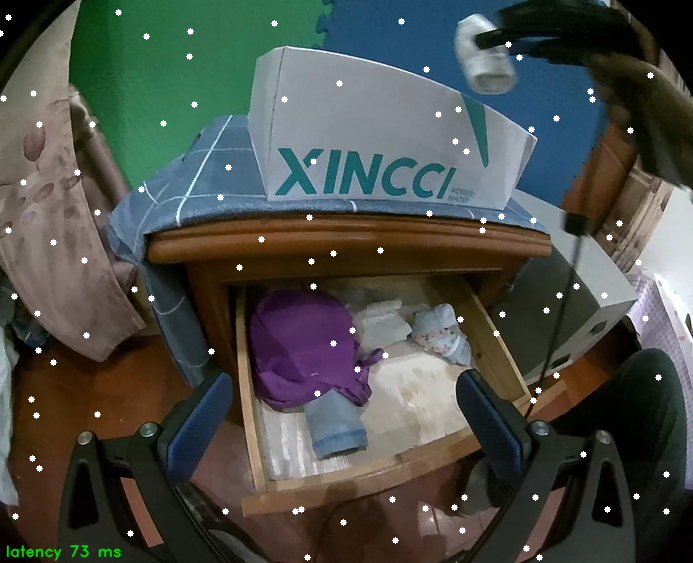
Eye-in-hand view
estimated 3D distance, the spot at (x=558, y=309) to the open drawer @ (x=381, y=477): 16.7 in
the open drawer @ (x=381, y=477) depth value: 6.4 in
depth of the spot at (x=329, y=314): 12.3 in
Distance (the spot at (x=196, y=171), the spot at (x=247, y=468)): 20.8 in
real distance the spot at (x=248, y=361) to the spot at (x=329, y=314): 4.3 in
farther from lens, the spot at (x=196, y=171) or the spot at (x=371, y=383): The spot at (x=371, y=383)
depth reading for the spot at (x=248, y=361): 10.5 in
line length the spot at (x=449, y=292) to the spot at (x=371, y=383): 8.9 in
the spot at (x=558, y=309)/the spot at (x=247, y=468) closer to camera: The spot at (x=558, y=309)
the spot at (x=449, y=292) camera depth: 18.0 in
